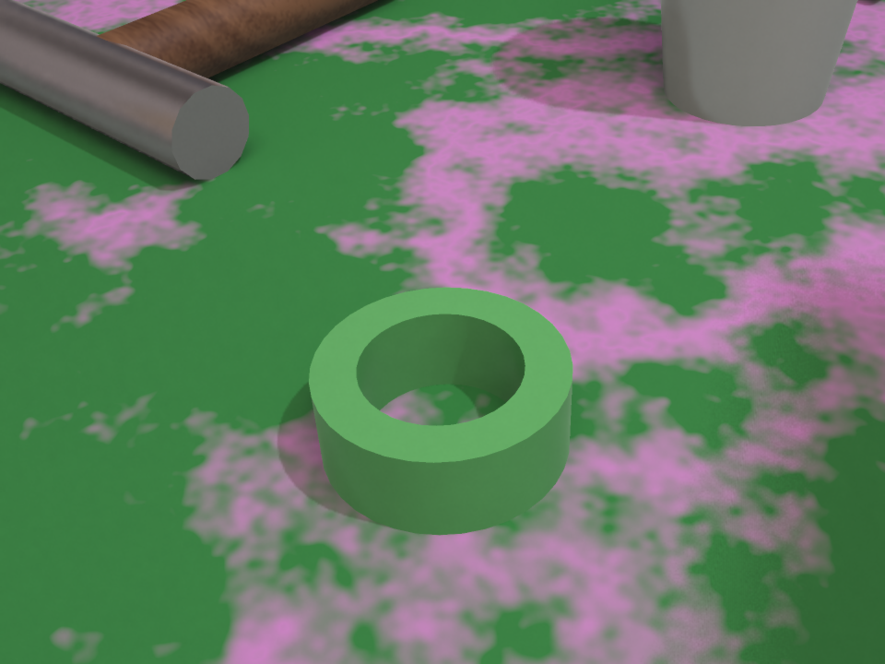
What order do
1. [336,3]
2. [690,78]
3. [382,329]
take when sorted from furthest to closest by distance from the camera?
[336,3]
[690,78]
[382,329]

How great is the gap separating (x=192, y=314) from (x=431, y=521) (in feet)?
0.292

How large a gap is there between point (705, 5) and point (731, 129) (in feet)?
0.123

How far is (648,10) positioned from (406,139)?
0.122m

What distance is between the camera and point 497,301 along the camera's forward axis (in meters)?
0.208

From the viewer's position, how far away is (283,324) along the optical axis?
0.237 meters

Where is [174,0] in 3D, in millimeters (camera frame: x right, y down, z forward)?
(-104, -129, 397)

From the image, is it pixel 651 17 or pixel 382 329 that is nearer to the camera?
pixel 382 329

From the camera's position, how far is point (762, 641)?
0.545ft

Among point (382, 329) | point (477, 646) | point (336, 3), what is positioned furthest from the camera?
point (336, 3)

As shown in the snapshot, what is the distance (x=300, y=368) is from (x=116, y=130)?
11.2 cm

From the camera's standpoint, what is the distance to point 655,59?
336 mm

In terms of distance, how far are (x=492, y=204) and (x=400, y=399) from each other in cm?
7.8

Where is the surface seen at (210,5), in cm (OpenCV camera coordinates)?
(-7.4, -10.4, 32.6)

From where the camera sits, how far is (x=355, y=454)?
0.180m

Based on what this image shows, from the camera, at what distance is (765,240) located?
0.253m

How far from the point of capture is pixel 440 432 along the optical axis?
0.180m

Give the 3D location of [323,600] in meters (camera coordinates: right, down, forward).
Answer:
(-0.021, 0.046, 0.176)

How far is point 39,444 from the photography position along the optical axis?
0.210m

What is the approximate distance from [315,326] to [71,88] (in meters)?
0.122

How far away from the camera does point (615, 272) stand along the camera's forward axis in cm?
24.6

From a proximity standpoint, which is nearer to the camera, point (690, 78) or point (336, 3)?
point (690, 78)
